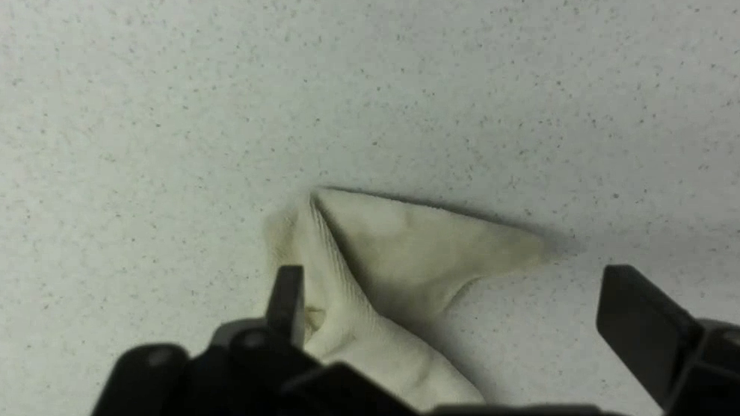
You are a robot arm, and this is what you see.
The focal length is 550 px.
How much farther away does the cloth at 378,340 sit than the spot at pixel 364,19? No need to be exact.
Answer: 43 millimetres, approximately.
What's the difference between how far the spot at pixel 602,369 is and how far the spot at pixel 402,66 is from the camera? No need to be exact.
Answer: The spot at pixel 602,369 is 84 millimetres farther back.
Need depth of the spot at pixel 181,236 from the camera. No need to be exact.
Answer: Close to 331 millimetres.
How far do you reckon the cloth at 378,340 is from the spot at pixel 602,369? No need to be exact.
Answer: About 162 millimetres, straight-line.
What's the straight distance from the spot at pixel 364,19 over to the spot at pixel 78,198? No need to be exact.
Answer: Roughly 198 millimetres.
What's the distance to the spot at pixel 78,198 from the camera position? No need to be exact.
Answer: Approximately 321 millimetres.
